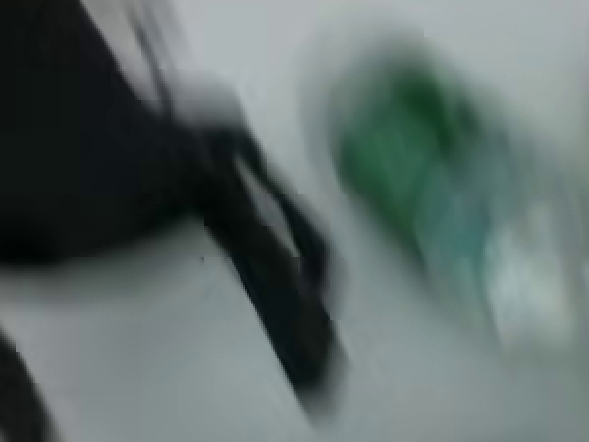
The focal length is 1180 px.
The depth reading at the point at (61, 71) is 0.29 meters.
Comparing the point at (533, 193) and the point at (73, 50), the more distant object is the point at (533, 193).
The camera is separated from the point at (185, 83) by 0.52 meters.
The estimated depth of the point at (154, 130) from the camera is 0.29 meters.
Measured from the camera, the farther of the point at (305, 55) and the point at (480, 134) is the point at (305, 55).
